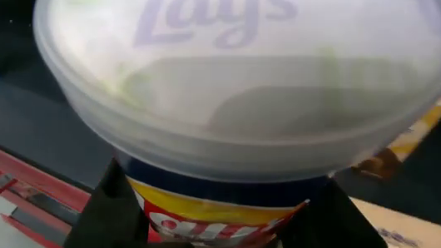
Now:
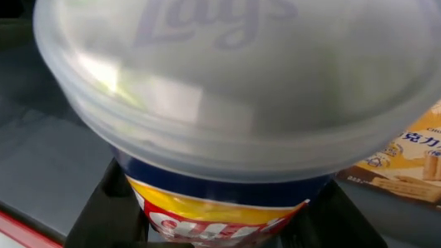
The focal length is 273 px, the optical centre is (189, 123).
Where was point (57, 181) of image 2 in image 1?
[90, 157]
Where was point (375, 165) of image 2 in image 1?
hidden
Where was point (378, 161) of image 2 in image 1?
hidden
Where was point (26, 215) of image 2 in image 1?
[68, 179]
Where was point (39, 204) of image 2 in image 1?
[77, 172]
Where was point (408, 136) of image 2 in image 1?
hidden
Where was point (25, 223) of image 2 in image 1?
[67, 184]
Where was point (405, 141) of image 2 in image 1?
hidden
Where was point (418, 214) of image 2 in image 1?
[347, 174]
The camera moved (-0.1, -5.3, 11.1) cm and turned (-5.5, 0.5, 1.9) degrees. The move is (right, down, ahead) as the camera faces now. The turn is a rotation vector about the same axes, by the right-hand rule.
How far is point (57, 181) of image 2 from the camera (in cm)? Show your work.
Match in image 1: (90, 157)
Lens distortion: small
Corrected for the turn = (90, 157) rotated by (5.5, -0.5, -1.9) degrees = (89, 134)
Parallax in y = 134 - 181 = -47 px
Pixels from centre = 134 - 123 = 11 px
Depth = (focal length × move down - pixels from centre × move ahead) / parallax = (273 × (-5.3) - 11 × 11.1) / (-47) = (-1446.9 - 122.1) / (-47) = -1569 / (-47) = 33.4 cm
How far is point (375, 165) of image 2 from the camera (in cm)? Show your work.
Match in image 1: hidden, so can't triangulate
Depth by eye ≈ 21.2 cm
